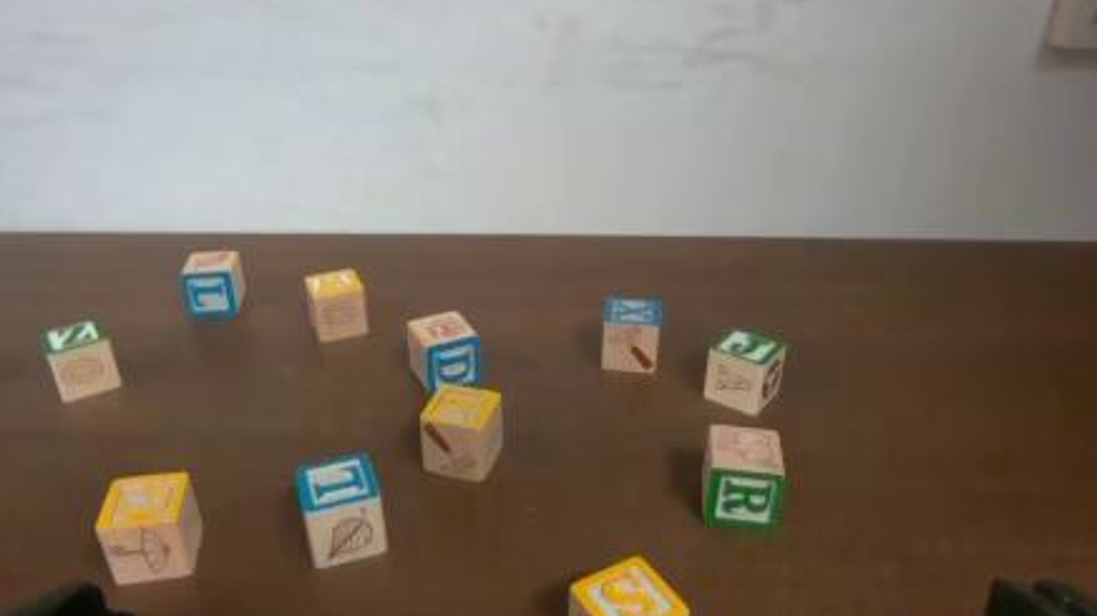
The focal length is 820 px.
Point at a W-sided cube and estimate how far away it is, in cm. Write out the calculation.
Position in the image: (338, 489)
Opposite edges: (332, 462), (353, 560)
Size in pixels = sqrt((353 - 332)^2 + (560 - 462)^2) = 100 px
True size ≈ 4.1 cm
Depth = focal length * true size / size in pixels = 820 * 4.1 / 100 = 33.6 cm
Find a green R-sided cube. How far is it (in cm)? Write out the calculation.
Position in the image: (740, 489)
Opposite edges: (743, 428), (743, 526)
Size in pixels = 526 - 428 = 98 px
True size ≈ 4.1 cm
Depth = focal length * true size / size in pixels = 820 * 4.1 / 98 = 34.3 cm
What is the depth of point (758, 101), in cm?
56.3
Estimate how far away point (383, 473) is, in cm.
38.0
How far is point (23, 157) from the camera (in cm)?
61.0
